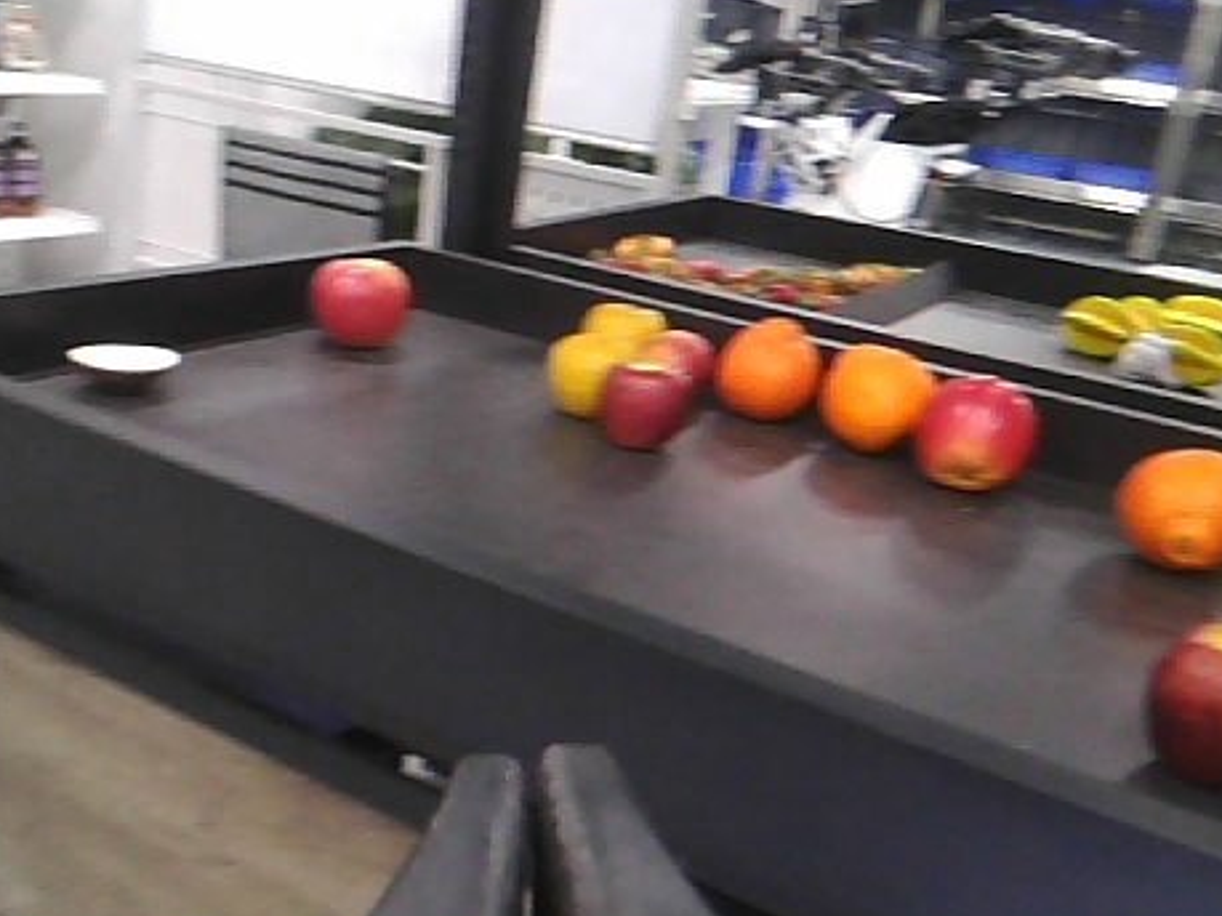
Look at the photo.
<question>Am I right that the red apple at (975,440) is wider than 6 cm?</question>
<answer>yep</answer>
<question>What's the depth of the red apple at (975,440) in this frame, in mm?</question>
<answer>About 1104 mm.</answer>
